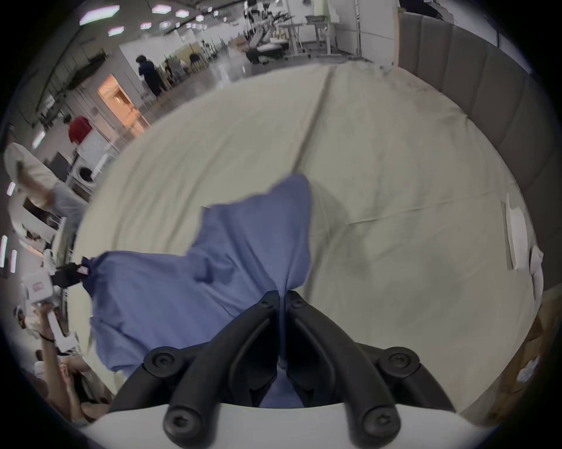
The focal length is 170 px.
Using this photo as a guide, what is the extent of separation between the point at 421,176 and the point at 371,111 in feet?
0.644

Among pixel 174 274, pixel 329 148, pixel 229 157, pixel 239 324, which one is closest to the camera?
pixel 239 324

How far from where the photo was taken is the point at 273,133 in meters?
0.295

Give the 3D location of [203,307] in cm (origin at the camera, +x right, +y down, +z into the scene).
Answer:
(-9.9, 10.5, 18.1)

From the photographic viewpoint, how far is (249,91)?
17.52 inches

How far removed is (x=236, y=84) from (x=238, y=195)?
637mm

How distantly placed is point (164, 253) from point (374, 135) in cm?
42.5

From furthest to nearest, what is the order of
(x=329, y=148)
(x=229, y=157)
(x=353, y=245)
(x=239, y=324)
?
(x=229, y=157), (x=329, y=148), (x=353, y=245), (x=239, y=324)

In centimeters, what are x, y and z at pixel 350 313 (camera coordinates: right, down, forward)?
(7.5, 9.7, 15.5)

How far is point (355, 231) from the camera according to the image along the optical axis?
0.190m

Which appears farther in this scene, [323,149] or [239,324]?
[323,149]

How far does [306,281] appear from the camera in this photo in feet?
0.588

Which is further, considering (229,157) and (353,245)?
(229,157)

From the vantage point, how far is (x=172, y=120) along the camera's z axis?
0.523 m

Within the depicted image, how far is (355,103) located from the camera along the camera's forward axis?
0.298 m

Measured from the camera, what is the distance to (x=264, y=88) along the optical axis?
0.427 metres

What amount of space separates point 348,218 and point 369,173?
0.083 m

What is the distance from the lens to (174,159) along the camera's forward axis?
0.352m

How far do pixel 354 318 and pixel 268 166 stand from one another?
24.4 cm

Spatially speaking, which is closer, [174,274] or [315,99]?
[174,274]

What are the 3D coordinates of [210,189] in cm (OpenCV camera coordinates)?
(-12.2, -6.1, 26.9)

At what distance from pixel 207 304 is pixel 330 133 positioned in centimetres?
33.3

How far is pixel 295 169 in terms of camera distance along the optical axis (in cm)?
24.5
